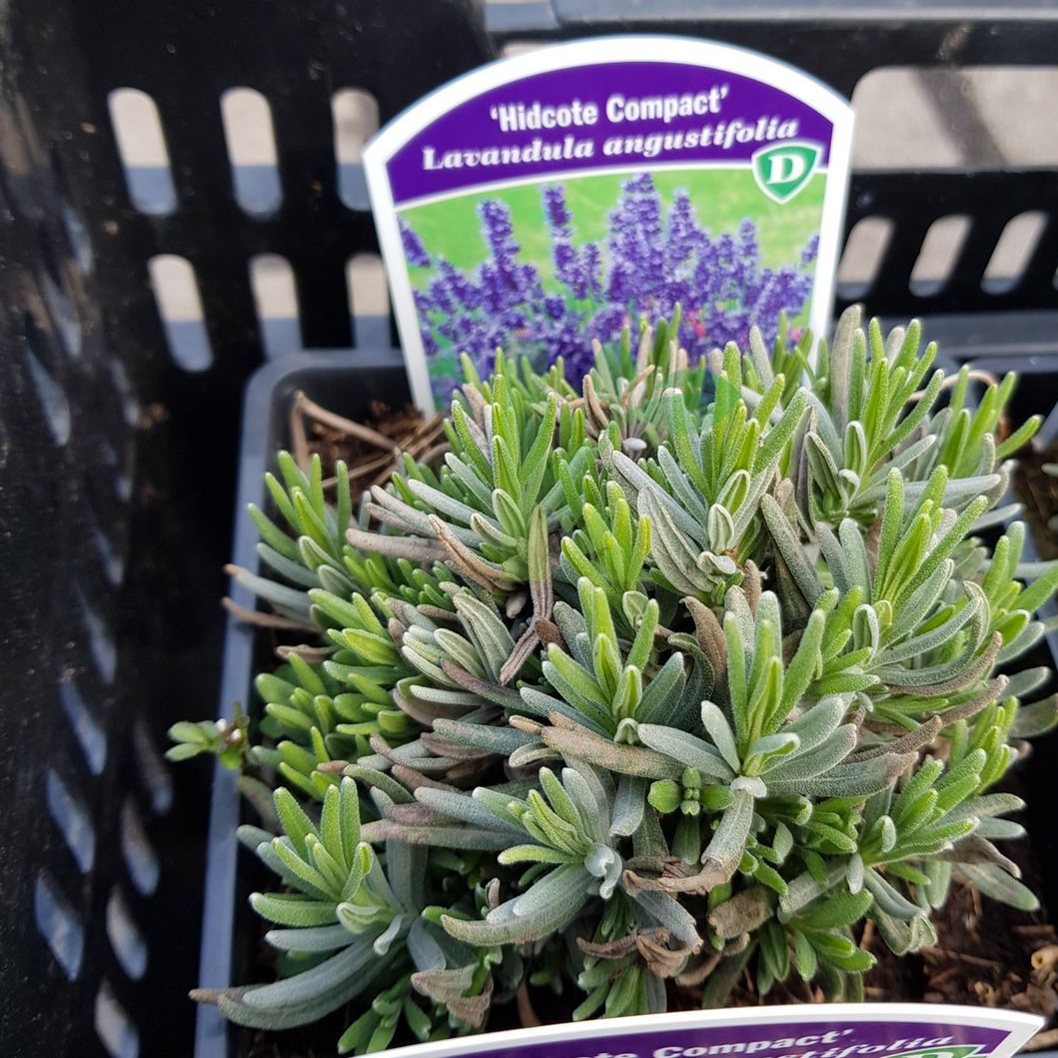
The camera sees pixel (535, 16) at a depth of 9.6 inches.
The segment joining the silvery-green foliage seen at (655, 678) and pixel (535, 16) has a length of 3.9 inches.
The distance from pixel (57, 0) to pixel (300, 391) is 2.6 inches.
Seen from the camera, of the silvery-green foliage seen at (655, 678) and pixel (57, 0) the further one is pixel (57, 0).
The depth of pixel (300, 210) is 10.2 inches.
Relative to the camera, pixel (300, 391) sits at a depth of 10.5 inches.
